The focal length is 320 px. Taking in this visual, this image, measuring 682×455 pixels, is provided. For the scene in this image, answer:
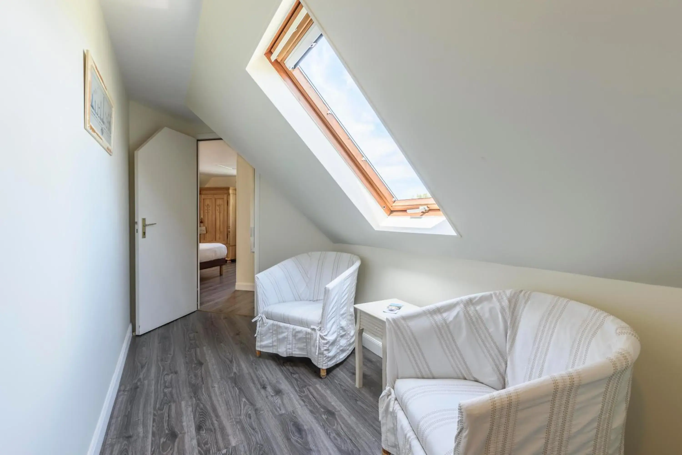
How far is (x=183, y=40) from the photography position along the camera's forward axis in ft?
6.94

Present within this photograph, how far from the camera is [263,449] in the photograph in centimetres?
161

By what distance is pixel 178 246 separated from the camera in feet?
11.5

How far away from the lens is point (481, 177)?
1.32 m

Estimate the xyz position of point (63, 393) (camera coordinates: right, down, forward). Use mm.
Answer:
(-1000, 596, 1171)

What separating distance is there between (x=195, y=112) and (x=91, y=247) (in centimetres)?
203

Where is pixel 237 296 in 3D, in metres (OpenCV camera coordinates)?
(-1.46, 0.97, 4.60)

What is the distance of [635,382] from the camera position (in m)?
1.23

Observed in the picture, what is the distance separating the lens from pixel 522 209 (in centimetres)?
131

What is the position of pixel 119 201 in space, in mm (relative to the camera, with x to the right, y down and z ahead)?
(-1754, -208, 2570)

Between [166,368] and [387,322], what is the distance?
1.89 meters

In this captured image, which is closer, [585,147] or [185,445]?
[585,147]

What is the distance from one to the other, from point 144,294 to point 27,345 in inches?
96.7

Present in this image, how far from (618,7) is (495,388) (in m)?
1.38

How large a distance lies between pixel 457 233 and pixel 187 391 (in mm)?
1985

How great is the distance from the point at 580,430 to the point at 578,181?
2.41 ft

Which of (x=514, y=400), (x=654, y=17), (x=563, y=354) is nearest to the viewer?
(x=654, y=17)

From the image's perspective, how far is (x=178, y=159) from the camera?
348 cm

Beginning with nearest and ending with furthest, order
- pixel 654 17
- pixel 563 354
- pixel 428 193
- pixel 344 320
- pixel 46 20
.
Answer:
pixel 654 17 < pixel 46 20 < pixel 563 354 < pixel 428 193 < pixel 344 320

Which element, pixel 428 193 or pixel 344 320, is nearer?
pixel 428 193

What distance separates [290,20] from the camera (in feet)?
5.46

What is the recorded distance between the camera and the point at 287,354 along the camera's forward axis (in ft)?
8.21

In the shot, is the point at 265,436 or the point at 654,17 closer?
the point at 654,17
